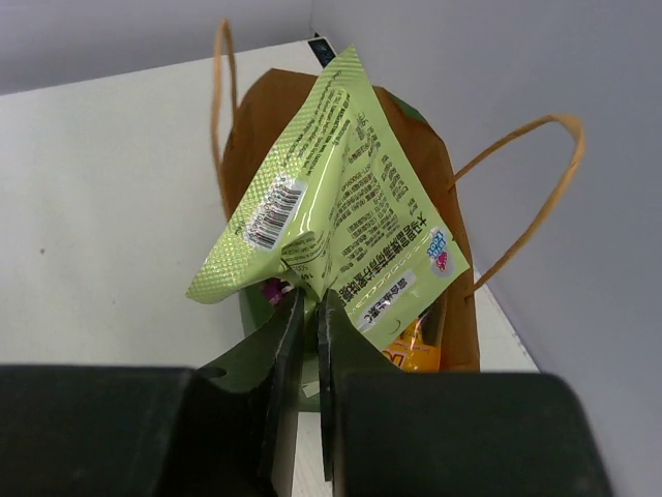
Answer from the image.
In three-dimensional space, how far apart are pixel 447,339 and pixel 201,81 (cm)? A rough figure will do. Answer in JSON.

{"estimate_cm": 55}

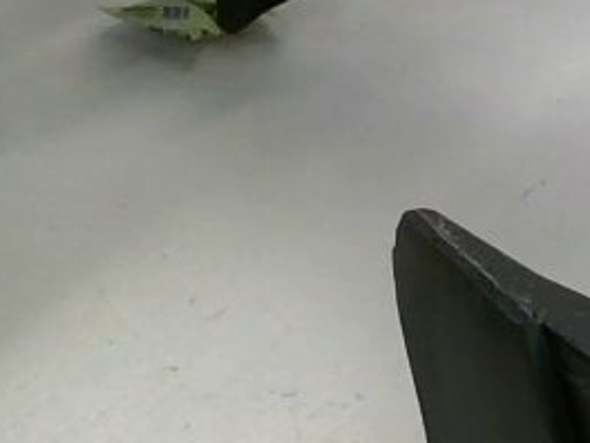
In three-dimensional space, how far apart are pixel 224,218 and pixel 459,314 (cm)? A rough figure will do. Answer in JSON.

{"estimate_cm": 37}

